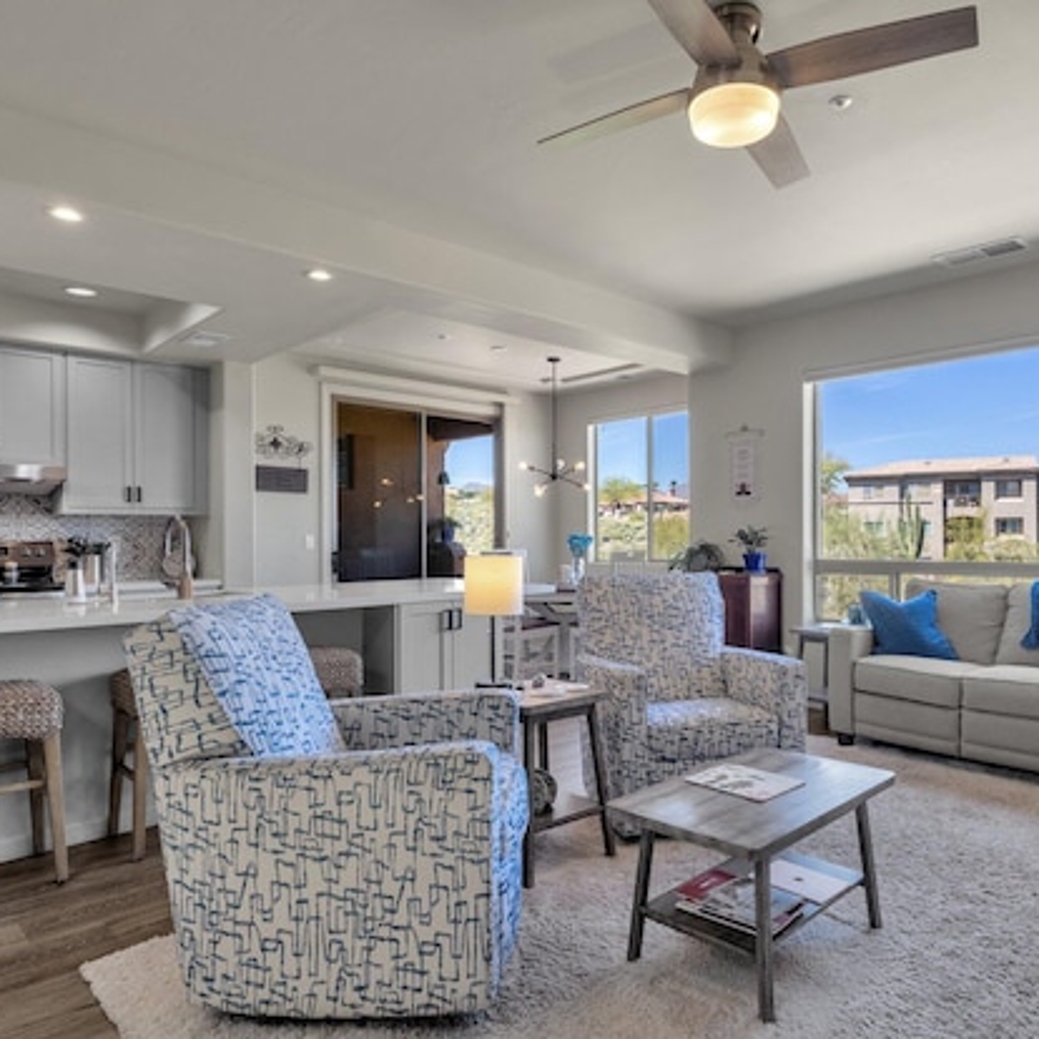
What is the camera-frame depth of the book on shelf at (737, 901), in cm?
221.9
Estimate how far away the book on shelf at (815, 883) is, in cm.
234.0
